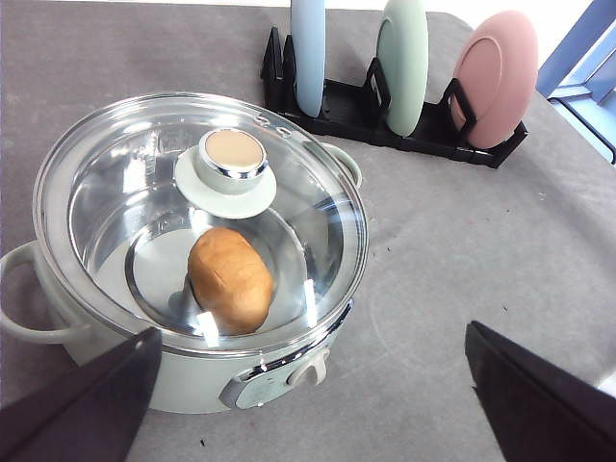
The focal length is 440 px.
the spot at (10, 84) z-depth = 51.8 centimeters.
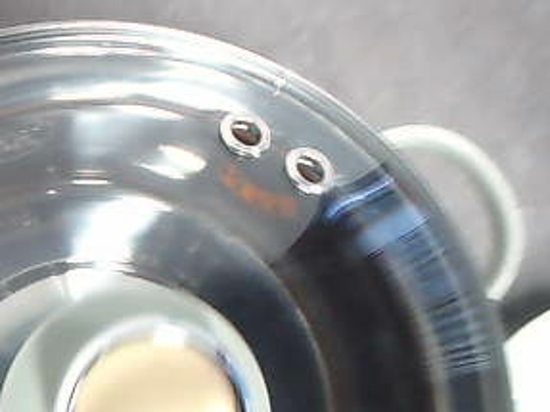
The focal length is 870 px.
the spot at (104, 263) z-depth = 34.7 centimeters.
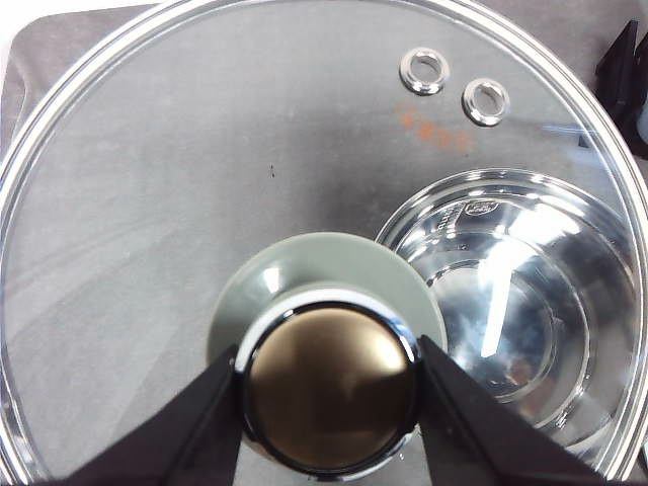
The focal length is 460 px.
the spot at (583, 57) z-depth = 61.3 centimeters.
